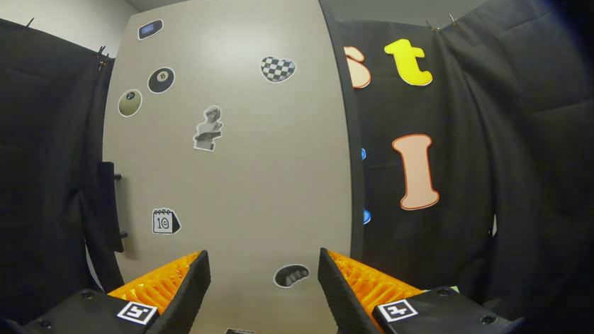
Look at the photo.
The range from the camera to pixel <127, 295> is 0.07 meters.
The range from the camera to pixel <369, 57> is 0.84 meters.
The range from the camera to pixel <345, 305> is 0.10 meters.
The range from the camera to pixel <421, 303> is 0.07 meters.
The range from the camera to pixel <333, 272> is 0.12 meters.
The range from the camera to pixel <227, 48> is 0.27 meters.
